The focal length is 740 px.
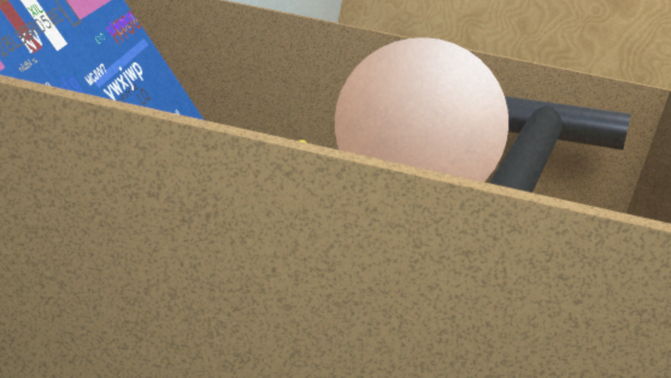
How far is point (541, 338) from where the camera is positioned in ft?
0.874

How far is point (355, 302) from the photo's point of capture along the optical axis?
0.271m

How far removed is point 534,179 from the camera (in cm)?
45.2

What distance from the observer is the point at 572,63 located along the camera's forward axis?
112.4 cm

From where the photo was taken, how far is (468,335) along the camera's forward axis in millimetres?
269

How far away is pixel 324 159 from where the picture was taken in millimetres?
256

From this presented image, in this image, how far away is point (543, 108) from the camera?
1.808 feet
